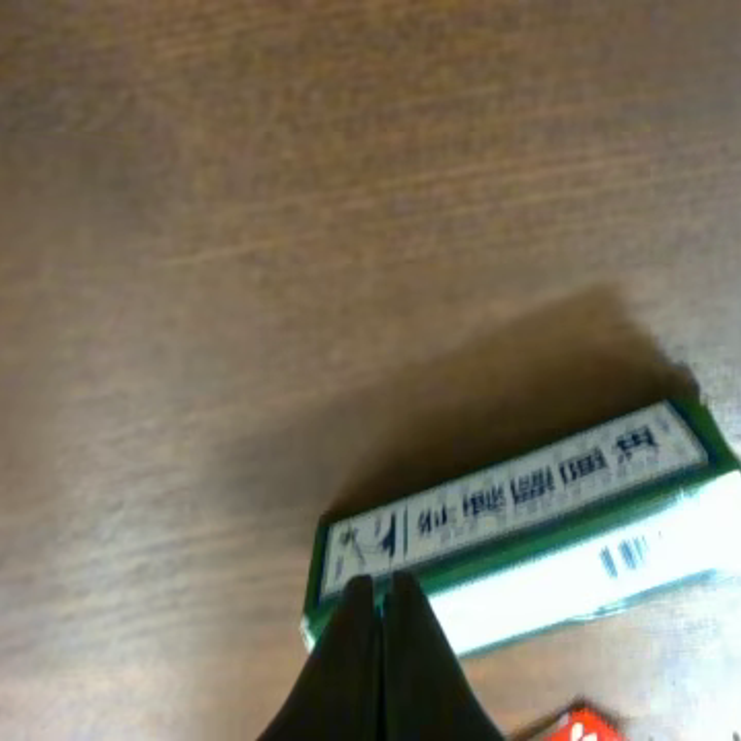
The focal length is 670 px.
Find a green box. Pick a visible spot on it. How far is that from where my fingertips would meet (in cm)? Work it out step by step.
Where the fingertips would meet: pixel (381, 608), depth ≈ 9.5 cm
Green box: pixel (614, 515), depth ≈ 12.8 cm
Ahead = object depth − fingertip depth = 12.8 − 9.5 = 3.3 cm
Right of the fingertips ≈ 4.4 cm
Down from the fingertips ≈ -0.6 cm
Distance = √(ahead² + right² + down²) = √(3.3² + 4.4² + (-0.6)²) = 5.5 cm
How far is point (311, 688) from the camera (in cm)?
6.3
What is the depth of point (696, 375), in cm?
14.7
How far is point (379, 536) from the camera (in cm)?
15.0
